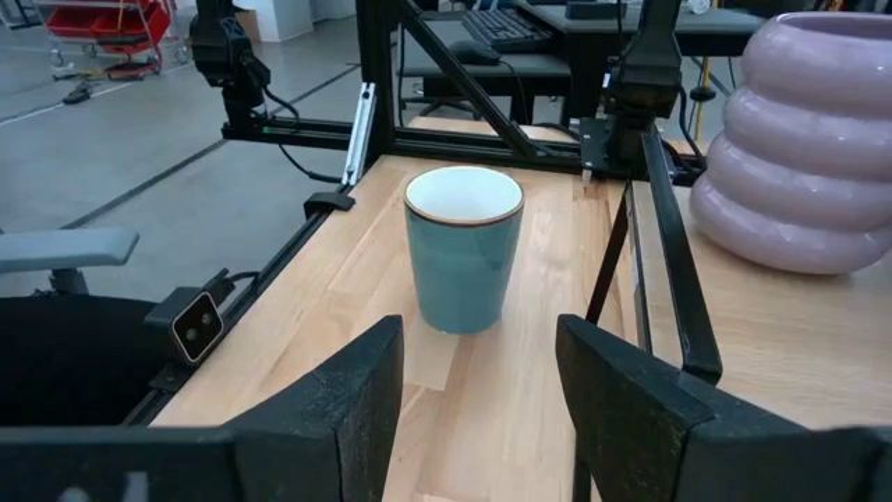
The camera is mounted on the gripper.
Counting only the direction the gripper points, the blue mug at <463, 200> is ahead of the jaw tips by 238 mm.
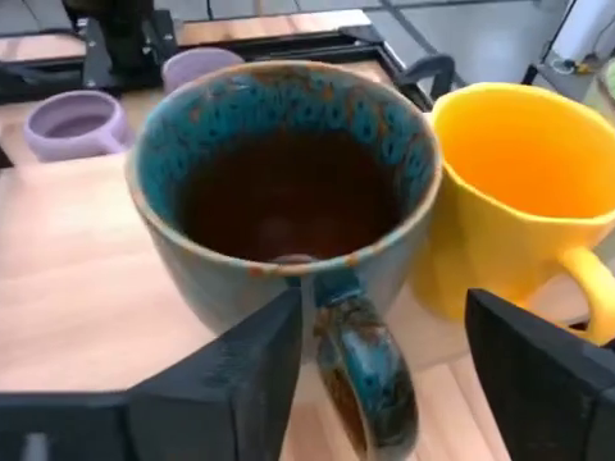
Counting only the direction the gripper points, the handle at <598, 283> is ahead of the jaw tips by 30 mm.
